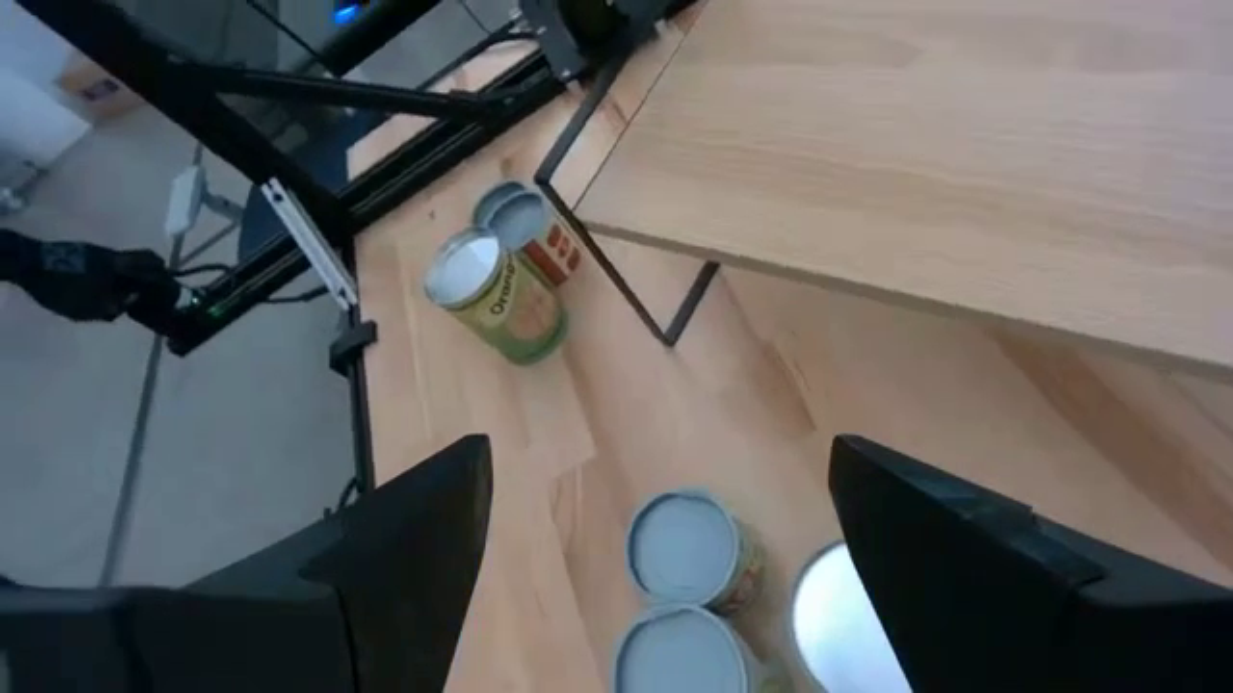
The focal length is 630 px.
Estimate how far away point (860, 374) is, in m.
0.382
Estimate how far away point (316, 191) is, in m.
0.677
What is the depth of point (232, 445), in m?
2.034
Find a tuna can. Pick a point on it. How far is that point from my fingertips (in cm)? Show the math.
Where the fingertips would meet: pixel (673, 455), depth ≈ 10.9 cm
Tuna can: pixel (696, 559), depth ≈ 32.2 cm
Forward = object depth − fingertip depth = 32.2 − 10.9 = 21.3 cm
Right of the fingertips ≈ 3.3 cm
Down from the fingertips ≈ 9.0 cm
Distance = √(forward² + right² + down²) = √(21.3² + 3.3² + 9.0²) = 23.4 cm
